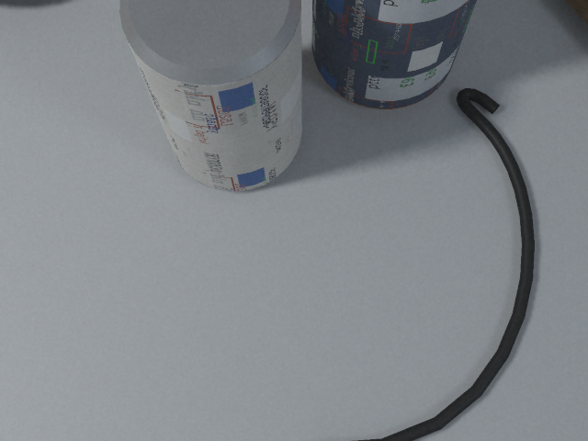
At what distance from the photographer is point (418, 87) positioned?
15.13 inches

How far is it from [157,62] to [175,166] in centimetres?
12.1

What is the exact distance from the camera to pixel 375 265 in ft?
1.252

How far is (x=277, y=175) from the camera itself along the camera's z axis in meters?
0.389

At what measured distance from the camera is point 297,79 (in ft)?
1.065

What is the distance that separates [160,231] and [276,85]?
11.8 centimetres

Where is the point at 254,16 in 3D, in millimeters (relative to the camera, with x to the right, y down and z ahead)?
(-14, -72, 283)

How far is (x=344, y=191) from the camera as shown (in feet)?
1.289

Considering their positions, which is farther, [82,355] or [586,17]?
[586,17]

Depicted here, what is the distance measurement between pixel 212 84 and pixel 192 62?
0.010m

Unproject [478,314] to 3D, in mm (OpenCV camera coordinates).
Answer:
(86, 44, 374)

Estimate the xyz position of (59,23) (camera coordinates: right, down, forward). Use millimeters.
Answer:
(-124, -104, 422)

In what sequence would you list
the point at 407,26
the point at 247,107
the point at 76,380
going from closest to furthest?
1. the point at 247,107
2. the point at 407,26
3. the point at 76,380

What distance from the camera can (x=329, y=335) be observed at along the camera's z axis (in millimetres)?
372

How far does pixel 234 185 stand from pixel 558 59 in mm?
181

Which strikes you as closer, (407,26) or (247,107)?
(247,107)

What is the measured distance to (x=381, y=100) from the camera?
1.285 ft

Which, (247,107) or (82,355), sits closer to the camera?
(247,107)

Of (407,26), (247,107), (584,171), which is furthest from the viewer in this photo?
(584,171)

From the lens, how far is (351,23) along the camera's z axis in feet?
1.102

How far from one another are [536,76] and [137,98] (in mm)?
205

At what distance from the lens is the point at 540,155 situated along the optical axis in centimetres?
39.7
